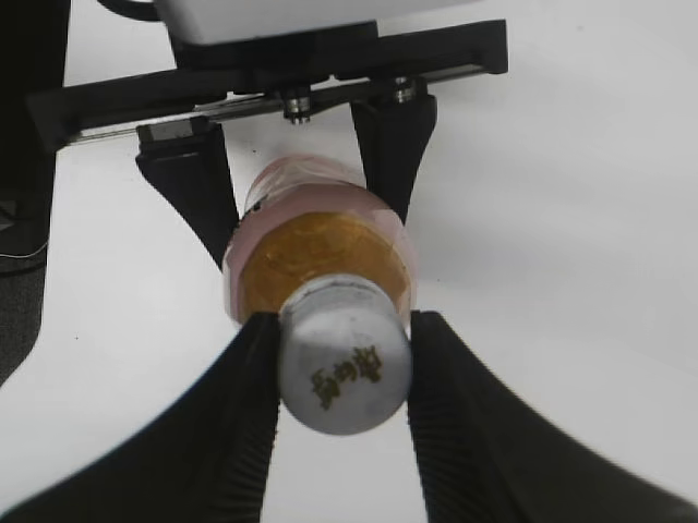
> Could you estimate how far the spot at (x=171, y=341) is from the camera? (in inches)
13 inches
> does the camera sit more than 6 inches from the spot at (x=515, y=268)
yes
> What's the depth to the spot at (x=612, y=242)? (in inches)
14 inches
> What's the range from the camera to the spot at (x=284, y=72)? (in inches)
6 inches
